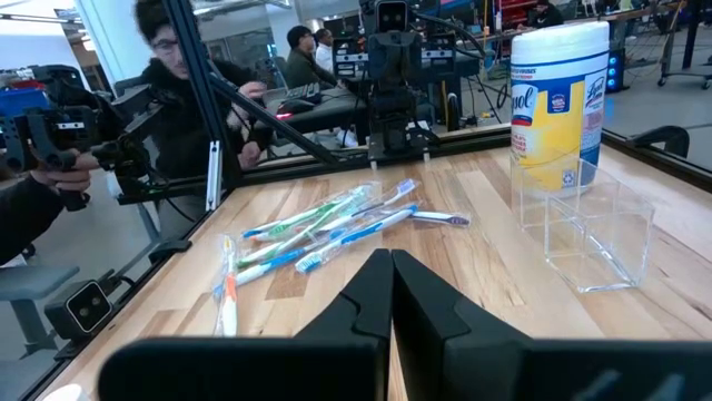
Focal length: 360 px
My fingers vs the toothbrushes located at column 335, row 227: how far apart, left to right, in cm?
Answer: That's 3.9 cm to the left.
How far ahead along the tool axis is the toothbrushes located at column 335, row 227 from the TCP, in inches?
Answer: 13.8 in or so.
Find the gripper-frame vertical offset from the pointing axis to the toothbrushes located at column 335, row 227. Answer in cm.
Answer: The gripper should go 14.9 cm down.
